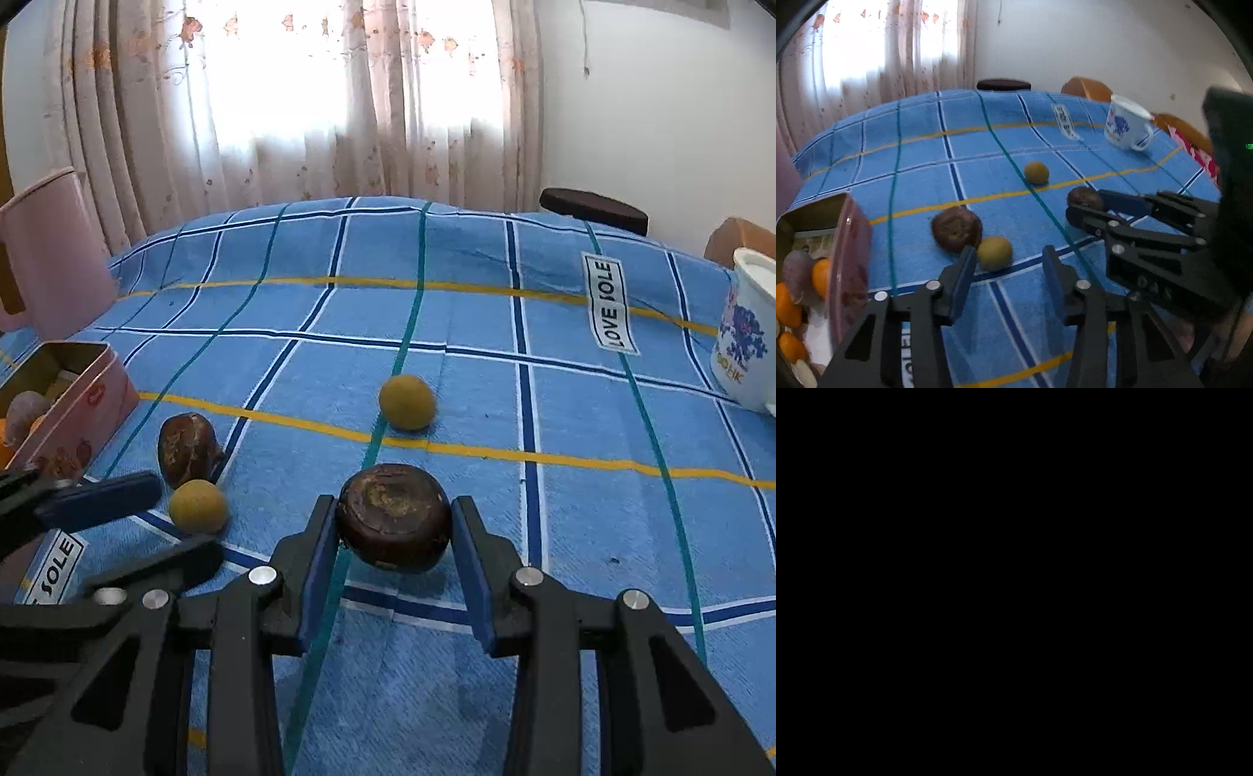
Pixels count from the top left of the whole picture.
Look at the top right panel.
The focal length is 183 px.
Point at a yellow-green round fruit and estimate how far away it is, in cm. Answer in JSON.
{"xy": [995, 253], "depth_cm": 12.4}
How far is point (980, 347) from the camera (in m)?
0.091
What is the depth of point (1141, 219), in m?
0.176
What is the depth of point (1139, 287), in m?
0.062
